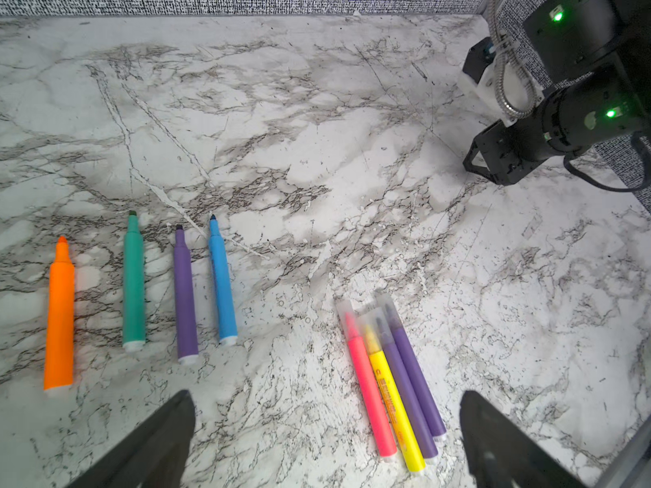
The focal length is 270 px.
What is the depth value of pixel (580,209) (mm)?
441

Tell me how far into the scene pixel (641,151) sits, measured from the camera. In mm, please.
522

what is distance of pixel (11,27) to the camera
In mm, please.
321

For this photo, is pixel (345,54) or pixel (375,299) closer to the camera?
pixel (375,299)

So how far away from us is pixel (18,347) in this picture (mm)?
207

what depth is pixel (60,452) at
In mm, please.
189

